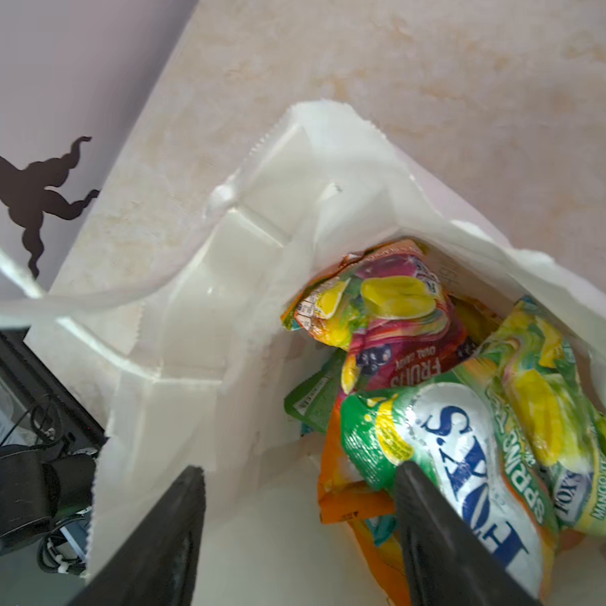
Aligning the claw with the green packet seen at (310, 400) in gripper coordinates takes 0.011 m to the right and 0.094 m down.
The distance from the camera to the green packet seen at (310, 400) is 0.249 m.
